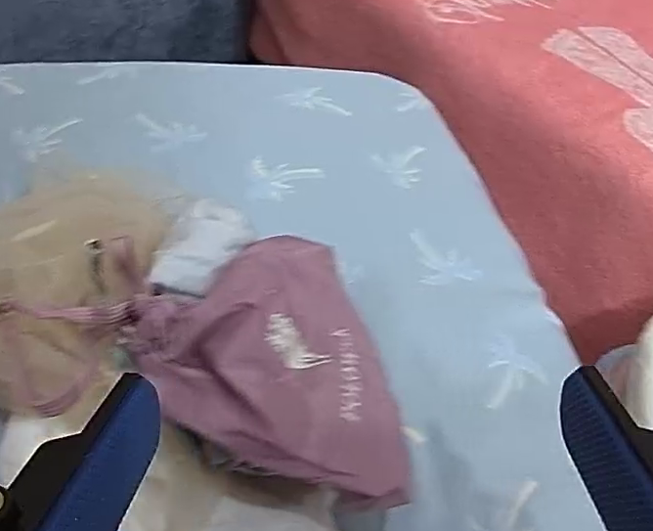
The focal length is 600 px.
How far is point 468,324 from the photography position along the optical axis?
347 mm

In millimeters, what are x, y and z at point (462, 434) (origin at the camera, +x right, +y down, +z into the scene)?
(69, 88, 298)

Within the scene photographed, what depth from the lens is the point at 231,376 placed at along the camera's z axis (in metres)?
0.195

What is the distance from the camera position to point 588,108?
46.0 cm

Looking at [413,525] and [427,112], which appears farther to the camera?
[427,112]

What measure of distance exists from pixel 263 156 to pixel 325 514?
0.248 m

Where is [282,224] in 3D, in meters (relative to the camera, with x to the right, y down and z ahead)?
(-0.027, -0.025, 0.365)

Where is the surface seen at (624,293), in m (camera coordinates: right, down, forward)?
(0.250, 0.028, 0.464)

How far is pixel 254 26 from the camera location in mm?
757

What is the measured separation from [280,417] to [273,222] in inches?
7.53

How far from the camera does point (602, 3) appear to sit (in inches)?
25.80

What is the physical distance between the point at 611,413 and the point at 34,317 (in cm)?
19.3

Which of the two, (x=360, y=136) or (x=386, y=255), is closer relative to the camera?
(x=386, y=255)

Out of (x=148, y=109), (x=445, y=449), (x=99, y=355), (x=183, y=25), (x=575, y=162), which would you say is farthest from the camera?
(x=183, y=25)

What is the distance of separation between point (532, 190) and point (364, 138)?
0.165 metres

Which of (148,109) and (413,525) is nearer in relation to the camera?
(413,525)

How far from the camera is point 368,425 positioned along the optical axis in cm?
21.0

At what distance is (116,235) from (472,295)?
21.6 cm

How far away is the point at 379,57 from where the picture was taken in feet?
1.861

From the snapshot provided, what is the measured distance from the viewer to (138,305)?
0.236 m

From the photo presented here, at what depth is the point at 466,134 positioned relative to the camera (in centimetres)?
52.3

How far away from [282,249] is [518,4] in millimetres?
465

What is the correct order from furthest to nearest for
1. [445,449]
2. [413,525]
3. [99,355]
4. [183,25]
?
[183,25]
[445,449]
[413,525]
[99,355]
